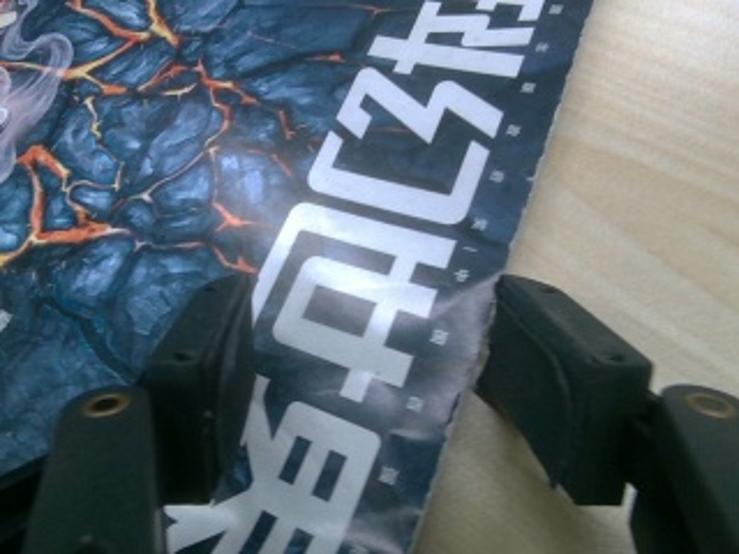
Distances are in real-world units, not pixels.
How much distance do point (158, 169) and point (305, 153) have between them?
0.125ft

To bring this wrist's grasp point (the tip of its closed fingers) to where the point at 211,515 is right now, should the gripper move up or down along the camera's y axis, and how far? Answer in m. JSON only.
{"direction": "down", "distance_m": 0.034}

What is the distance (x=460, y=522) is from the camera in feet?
0.335

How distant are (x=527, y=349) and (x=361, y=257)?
3.5cm

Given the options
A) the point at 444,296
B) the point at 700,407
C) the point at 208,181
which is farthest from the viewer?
the point at 208,181

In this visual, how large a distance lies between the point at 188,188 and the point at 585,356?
91 mm

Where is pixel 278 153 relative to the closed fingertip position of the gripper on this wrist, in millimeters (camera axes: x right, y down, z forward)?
(-21, -36, 4)

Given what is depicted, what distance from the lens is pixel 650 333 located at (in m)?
0.112

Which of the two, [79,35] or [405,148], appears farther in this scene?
[79,35]

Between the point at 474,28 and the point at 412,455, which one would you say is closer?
the point at 412,455

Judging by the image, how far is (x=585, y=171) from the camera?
12.7 centimetres

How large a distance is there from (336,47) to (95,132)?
7.0 cm

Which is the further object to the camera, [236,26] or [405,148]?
[236,26]

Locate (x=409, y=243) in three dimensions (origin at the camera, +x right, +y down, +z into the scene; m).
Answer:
(0.008, -0.006, 0.098)

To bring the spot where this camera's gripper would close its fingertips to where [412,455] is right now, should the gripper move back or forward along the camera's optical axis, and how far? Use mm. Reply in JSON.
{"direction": "back", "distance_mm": 29}

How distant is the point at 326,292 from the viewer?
0.314 ft

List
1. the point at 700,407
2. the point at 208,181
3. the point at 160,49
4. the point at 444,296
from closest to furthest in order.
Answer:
the point at 700,407 → the point at 444,296 → the point at 208,181 → the point at 160,49

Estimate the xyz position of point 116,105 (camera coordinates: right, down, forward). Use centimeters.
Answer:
(-7.1, -4.9, 13.6)

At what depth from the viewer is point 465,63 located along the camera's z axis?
12.4cm

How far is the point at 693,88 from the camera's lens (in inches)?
5.22

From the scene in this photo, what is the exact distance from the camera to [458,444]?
0.106 metres

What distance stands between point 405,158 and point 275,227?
1.25 inches

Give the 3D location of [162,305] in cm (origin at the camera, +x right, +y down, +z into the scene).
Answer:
(-4.3, 0.6, 10.1)

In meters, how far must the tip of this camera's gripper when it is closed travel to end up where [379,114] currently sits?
0.045

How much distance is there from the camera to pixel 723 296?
11.3 centimetres

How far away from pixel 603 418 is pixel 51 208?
0.129 metres

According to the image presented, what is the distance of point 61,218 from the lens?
0.391ft
